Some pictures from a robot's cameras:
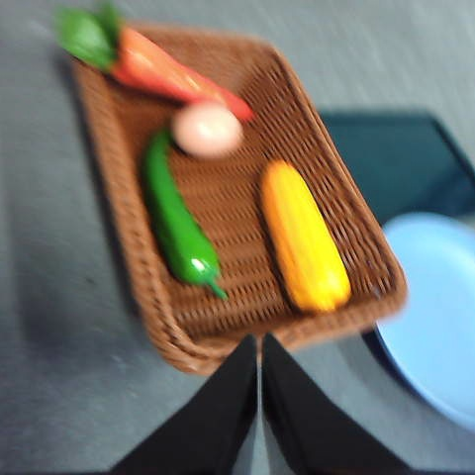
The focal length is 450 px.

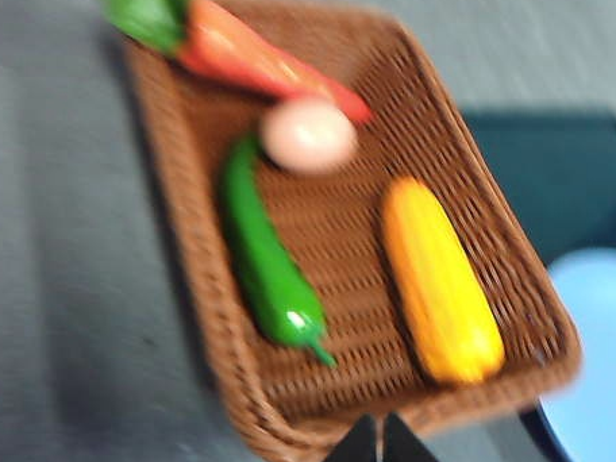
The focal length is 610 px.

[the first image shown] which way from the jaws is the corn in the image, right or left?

Right.

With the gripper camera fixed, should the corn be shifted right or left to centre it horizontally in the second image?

Left.

